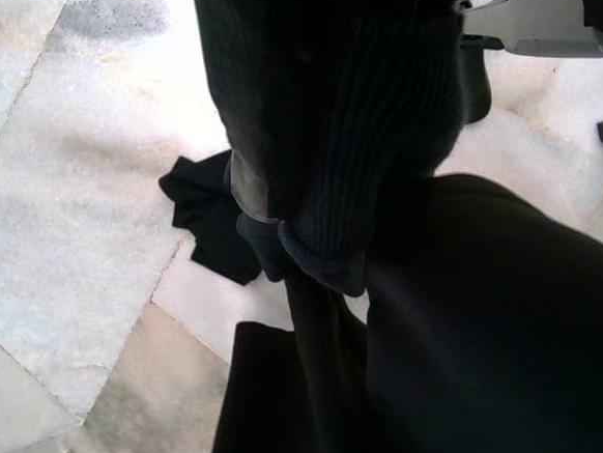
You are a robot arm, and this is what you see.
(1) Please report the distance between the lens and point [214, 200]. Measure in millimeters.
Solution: 586
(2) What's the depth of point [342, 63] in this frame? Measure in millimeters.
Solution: 69
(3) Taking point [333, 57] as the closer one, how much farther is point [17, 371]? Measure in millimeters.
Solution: 518
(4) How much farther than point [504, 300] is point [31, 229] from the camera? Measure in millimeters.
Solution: 504
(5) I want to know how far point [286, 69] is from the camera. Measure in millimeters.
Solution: 70
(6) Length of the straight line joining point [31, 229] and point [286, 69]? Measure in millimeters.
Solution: 639
